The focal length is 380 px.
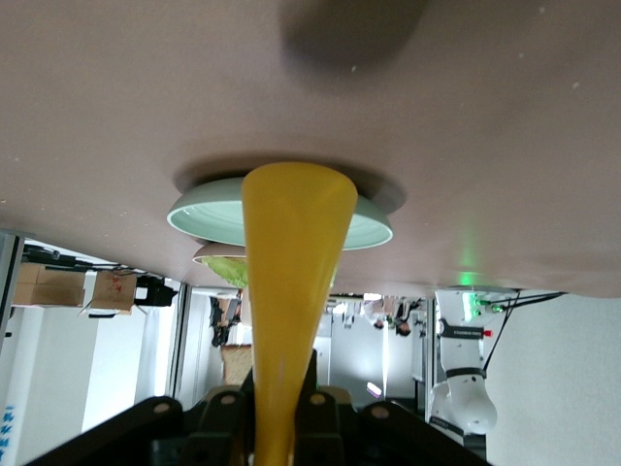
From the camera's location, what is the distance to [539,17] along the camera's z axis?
0.119 m

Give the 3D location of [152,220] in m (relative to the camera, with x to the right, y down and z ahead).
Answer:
(-0.193, -0.016, 0.452)

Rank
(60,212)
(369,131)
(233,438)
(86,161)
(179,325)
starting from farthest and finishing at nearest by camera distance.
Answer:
(179,325) > (60,212) > (86,161) > (369,131) > (233,438)

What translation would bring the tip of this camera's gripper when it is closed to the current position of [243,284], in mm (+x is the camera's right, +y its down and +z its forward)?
(-98, 19, 424)

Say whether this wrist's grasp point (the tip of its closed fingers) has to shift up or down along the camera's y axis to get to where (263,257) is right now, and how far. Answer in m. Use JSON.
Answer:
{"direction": "up", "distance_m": 0.051}

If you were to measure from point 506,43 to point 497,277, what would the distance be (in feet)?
2.485

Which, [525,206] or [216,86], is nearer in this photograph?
[216,86]

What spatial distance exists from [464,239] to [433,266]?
25.6cm

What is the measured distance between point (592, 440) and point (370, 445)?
49.57 inches

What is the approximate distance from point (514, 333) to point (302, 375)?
1479 mm

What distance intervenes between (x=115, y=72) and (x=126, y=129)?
2.34 inches

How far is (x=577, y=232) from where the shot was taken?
1.259 feet

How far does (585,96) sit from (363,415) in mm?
158

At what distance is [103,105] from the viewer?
0.620 feet

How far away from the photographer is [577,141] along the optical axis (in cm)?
19.6

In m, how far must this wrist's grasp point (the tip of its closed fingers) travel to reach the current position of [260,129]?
0.125

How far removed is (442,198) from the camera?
304 mm

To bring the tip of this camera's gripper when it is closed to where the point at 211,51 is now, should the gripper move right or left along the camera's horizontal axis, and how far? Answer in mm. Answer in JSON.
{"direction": "left", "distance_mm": 29}

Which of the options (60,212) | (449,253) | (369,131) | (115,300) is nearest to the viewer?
(369,131)

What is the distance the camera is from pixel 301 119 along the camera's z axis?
193 millimetres

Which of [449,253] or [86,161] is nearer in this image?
[86,161]

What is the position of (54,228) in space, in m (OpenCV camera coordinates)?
(-0.380, -0.009, 0.547)

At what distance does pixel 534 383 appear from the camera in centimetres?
123.8

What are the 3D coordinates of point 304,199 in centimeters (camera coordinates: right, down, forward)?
(-0.3, -1.3, 14.2)

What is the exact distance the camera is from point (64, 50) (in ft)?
0.488

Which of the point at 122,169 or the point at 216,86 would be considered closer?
the point at 216,86

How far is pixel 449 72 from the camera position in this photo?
0.148m
